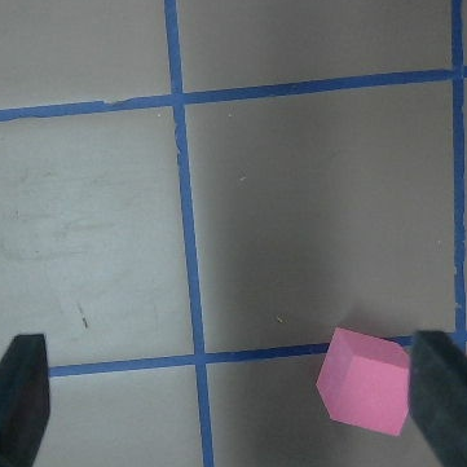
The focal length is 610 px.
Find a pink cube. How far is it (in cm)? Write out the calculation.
Pixel: (365, 373)
Edge pixels: (355, 424), (378, 338)
Apparent size = √((378 - 355)² + (424 - 338)²) = 89 px
Actual size ≈ 7.7 cm
Distance = focal length · actual size / apparent size = 610 · 7.7 / 89 = 52.8 cm
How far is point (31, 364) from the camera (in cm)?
13.1
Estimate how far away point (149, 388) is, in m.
0.563
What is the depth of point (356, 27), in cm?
50.5
